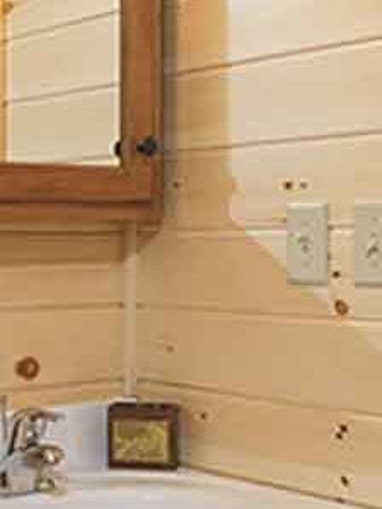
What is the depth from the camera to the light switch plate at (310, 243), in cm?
170.9
